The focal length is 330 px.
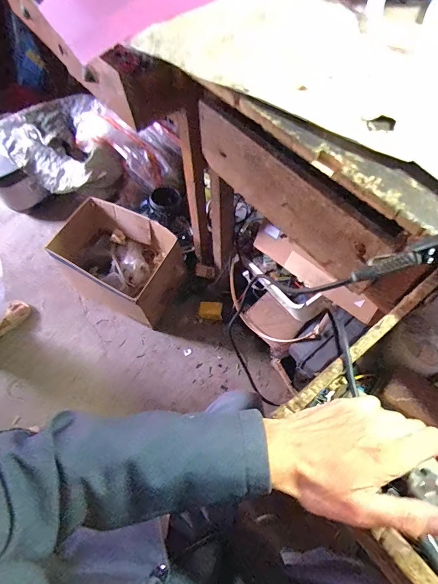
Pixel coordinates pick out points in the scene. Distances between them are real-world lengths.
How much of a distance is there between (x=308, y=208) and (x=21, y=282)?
1.258 metres

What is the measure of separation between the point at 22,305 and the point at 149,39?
0.959 metres

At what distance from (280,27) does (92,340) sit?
1.007 m

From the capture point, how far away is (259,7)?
55.0 centimetres

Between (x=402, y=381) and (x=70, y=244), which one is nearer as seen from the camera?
(x=402, y=381)

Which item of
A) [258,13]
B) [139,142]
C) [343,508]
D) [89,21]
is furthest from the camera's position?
[139,142]

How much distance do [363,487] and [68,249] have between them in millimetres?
1056

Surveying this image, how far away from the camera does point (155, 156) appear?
1.276 m

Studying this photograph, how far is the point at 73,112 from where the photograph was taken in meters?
1.329

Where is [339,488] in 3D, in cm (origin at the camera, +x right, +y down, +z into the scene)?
(9.4, 15.3, 26.1)

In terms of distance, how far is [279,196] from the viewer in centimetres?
54.2

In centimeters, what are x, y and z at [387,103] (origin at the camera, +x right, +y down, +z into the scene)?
(21.3, -23.8, 42.3)

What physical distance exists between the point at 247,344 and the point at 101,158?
2.735ft

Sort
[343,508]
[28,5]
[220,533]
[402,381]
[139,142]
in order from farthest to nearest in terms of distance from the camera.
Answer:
[139,142]
[28,5]
[220,533]
[402,381]
[343,508]

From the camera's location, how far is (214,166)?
66.0 cm

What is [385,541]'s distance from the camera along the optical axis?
29.6 cm

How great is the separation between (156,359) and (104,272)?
1.144 ft

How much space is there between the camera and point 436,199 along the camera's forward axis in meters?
0.358

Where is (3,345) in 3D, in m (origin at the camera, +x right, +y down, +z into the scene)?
(-0.720, 0.177, 1.119)

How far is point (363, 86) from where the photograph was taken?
443mm

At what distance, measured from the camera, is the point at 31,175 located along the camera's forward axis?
3.831 ft

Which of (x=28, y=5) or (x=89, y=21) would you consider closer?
(x=89, y=21)

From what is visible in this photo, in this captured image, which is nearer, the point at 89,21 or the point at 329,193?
the point at 329,193
